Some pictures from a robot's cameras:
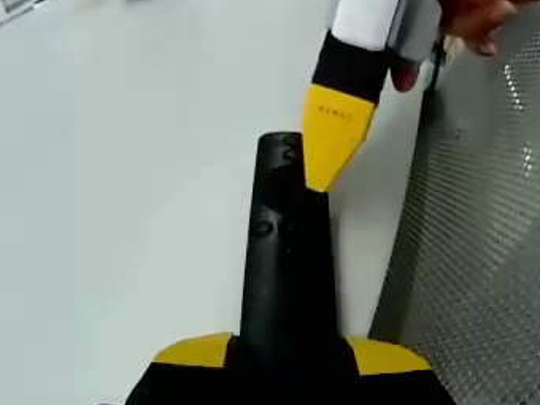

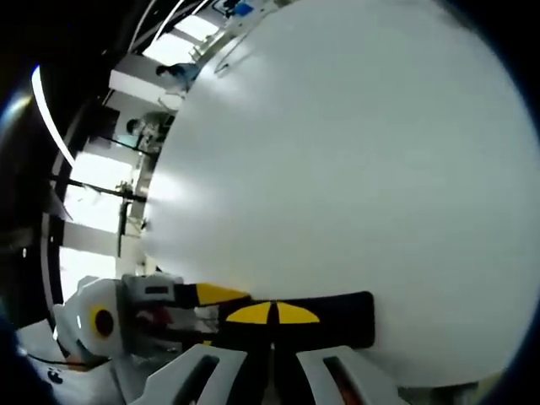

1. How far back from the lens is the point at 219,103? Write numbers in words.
Thirty-four centimetres
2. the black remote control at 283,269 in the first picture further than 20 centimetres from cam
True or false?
False
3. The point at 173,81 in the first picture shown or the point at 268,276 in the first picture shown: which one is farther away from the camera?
The point at 173,81 in the first picture shown
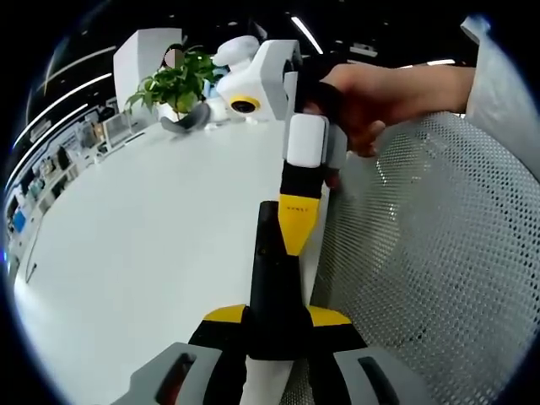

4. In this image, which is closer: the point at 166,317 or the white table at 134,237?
The point at 166,317
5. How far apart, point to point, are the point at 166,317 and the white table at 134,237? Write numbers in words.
Thirteen centimetres
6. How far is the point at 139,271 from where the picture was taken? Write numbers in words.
Fourteen centimetres
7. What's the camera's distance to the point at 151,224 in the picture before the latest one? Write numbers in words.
Fifty centimetres
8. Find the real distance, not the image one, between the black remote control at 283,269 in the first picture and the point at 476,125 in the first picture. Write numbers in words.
Fifteen centimetres
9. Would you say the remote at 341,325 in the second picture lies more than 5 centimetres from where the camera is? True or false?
True
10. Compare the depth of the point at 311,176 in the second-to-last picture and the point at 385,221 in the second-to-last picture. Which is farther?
The point at 311,176 in the second-to-last picture
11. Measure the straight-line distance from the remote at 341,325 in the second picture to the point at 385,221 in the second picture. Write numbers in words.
Eight centimetres
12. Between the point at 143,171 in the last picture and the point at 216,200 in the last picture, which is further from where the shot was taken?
The point at 143,171 in the last picture
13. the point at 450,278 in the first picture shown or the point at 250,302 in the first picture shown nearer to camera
The point at 250,302 in the first picture shown
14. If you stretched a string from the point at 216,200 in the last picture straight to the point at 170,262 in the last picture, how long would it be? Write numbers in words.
Ten centimetres
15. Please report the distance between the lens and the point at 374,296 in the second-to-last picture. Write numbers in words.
Ten centimetres
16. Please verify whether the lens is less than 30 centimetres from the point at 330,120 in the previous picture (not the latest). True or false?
True
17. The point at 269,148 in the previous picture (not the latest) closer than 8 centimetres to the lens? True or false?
False
